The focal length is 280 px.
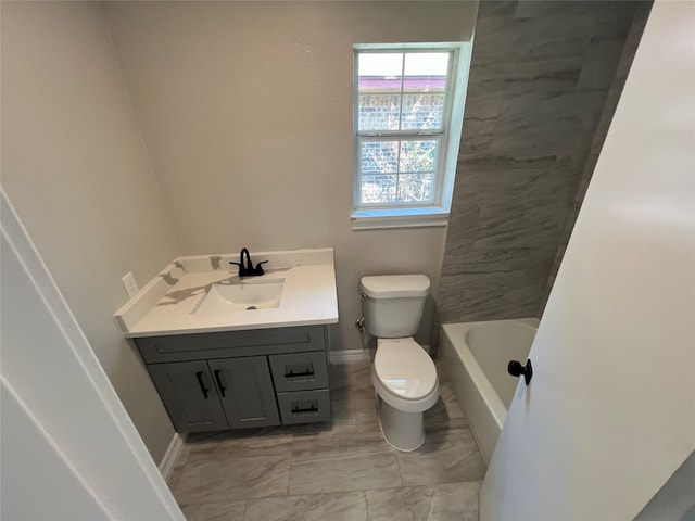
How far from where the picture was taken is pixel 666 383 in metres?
0.41

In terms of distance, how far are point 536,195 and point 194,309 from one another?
1890 mm

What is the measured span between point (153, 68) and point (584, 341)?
181 centimetres

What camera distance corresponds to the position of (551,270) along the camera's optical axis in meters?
1.76

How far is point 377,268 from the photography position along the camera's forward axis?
1.74m

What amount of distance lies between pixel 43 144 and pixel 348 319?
5.23 feet

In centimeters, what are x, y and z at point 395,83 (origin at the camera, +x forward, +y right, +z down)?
(142, 25, -90)

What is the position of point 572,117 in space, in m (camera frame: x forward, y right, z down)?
(1.39, 1.12, -0.71)

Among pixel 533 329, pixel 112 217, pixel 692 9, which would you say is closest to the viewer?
pixel 692 9

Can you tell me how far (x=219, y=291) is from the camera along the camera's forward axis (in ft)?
5.02

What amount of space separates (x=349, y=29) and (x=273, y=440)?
2.05 metres

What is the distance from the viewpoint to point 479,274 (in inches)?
69.2

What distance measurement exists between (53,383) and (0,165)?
0.85 m

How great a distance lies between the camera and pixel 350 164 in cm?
146

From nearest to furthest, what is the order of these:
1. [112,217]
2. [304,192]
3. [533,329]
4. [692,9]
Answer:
1. [692,9]
2. [112,217]
3. [304,192]
4. [533,329]

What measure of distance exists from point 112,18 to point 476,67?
156cm

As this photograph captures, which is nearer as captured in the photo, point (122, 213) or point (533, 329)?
point (122, 213)

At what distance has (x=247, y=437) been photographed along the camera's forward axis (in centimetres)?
154

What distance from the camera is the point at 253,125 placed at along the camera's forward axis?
4.42 ft

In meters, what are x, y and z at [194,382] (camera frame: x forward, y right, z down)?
(1.33, -0.73, 0.58)

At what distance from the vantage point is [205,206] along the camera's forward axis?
1501 mm

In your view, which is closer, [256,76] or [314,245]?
[256,76]

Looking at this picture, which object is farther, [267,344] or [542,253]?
[542,253]
